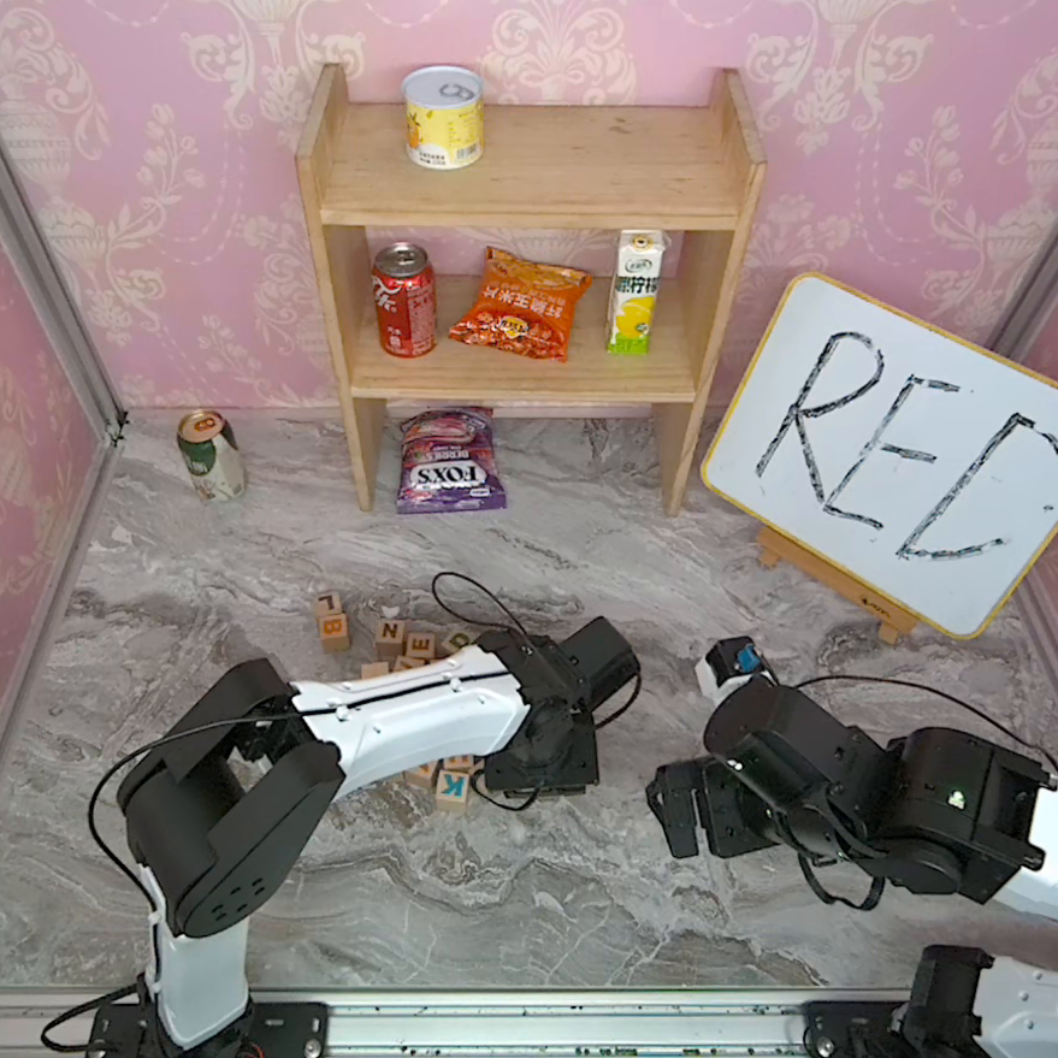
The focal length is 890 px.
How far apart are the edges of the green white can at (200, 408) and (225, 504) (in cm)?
12.1
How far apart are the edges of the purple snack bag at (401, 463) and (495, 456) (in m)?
0.123
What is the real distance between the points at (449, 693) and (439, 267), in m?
0.643
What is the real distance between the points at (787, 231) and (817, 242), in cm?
4.2
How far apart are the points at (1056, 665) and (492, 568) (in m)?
0.653
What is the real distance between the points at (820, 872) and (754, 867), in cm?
6.2
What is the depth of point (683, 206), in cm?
80.0
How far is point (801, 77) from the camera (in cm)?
90.2
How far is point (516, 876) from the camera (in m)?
0.850
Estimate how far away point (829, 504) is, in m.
1.001
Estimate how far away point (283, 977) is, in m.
0.796
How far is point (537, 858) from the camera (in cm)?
86.0
